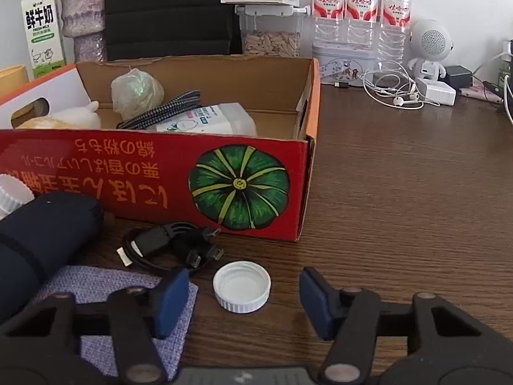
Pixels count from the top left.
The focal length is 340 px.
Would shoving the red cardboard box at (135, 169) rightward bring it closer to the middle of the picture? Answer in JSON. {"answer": "yes"}
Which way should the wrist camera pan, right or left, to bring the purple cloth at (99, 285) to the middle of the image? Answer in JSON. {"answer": "left"}
